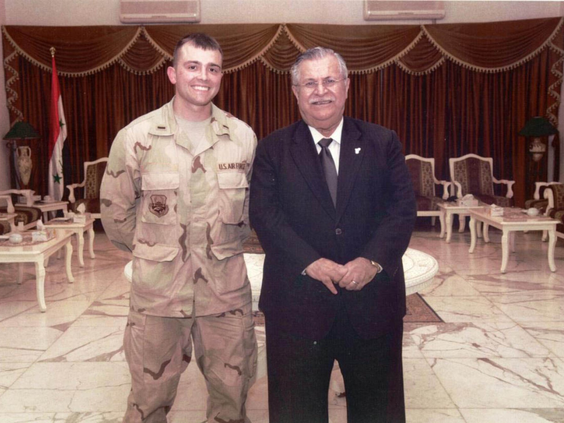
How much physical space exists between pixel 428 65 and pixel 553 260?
11.3ft

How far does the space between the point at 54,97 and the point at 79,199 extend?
55.2 inches

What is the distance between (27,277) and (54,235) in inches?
30.4

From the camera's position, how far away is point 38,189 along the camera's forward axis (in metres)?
8.00

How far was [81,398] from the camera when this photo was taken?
2655mm

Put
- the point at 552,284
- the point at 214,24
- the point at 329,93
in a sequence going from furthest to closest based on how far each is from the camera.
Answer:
1. the point at 214,24
2. the point at 552,284
3. the point at 329,93

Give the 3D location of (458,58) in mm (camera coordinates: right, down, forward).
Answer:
(2373, -2059, 7724)

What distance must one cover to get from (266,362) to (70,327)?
2332 millimetres

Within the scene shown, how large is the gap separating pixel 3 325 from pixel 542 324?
358cm

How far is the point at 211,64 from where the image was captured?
6.08ft

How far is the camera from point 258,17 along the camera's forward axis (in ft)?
25.6

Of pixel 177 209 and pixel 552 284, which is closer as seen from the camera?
pixel 177 209

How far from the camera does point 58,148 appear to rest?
751 cm

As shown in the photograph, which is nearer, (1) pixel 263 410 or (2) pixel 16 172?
(1) pixel 263 410

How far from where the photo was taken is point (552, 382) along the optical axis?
2831 mm

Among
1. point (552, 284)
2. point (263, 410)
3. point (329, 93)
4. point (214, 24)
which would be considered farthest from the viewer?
point (214, 24)

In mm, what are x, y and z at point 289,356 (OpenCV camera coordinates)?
(22, 437, 1722)

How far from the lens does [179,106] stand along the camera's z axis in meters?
1.96

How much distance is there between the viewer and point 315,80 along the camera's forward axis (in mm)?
1673

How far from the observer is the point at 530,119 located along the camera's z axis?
24.4ft

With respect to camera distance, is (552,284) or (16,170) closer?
(552,284)

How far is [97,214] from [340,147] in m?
5.71

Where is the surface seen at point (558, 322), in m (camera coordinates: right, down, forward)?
(1.82, 0.73, 3.78)
